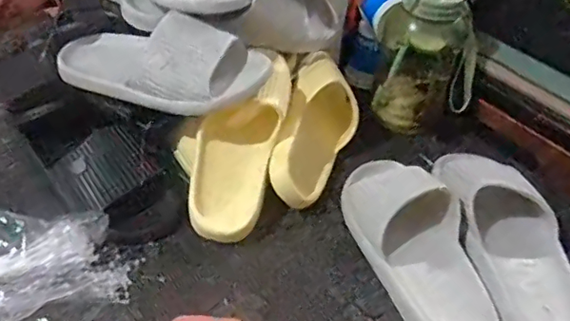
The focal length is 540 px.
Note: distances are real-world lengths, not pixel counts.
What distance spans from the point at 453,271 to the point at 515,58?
1.073ft

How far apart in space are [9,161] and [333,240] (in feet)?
1.369

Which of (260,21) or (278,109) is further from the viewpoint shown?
(260,21)

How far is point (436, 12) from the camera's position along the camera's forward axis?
2.236ft

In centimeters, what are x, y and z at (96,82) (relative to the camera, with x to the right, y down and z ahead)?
(-22.5, -9.4, 64.2)

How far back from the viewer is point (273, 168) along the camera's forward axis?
623 millimetres

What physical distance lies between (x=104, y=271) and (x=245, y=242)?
6.11 inches

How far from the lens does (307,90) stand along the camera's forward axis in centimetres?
67.9

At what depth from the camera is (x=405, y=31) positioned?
704 millimetres

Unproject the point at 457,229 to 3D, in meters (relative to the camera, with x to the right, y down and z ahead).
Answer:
(0.187, 0.075, 0.585)

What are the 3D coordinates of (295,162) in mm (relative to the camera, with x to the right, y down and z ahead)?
(12, 3, 634)

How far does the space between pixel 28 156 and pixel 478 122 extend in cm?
60.4

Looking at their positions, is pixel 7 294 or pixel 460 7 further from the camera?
pixel 460 7

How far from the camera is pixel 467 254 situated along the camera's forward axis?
57.9cm

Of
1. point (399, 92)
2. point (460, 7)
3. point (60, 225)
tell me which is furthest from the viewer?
point (399, 92)

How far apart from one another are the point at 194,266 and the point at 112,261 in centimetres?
8.7

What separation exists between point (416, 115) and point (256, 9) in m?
0.267

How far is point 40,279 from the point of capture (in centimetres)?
54.2

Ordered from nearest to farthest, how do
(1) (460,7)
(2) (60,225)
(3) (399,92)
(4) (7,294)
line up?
(4) (7,294) → (2) (60,225) → (1) (460,7) → (3) (399,92)

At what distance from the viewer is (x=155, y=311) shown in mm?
543

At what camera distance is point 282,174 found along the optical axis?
0.623m

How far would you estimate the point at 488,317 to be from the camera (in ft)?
1.740
